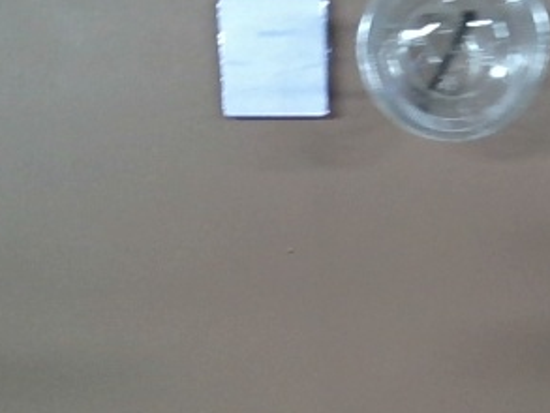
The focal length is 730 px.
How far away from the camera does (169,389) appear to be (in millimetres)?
596

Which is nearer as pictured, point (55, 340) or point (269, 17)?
point (269, 17)

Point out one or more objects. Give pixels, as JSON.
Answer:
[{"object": "clear cup", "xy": [455, 45]}]

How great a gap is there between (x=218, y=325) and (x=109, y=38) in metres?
0.228

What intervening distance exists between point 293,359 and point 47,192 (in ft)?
0.746

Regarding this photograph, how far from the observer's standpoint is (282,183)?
1.818 ft

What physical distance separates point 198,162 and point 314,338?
162 mm

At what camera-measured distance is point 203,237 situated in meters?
0.570

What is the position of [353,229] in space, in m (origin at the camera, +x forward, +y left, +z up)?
(0.551, -0.061, -0.018)

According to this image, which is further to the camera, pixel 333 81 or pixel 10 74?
pixel 10 74

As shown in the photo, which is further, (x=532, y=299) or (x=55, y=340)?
(x=55, y=340)

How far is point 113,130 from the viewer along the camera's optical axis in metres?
0.568

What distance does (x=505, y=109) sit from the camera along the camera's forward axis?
0.382 m

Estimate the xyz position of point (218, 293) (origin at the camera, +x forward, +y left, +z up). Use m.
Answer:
(0.576, 0.042, -0.069)

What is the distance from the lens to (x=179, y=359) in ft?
1.937

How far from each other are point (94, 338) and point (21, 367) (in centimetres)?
6.7

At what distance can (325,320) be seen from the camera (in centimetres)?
56.6

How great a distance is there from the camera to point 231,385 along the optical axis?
58.7cm
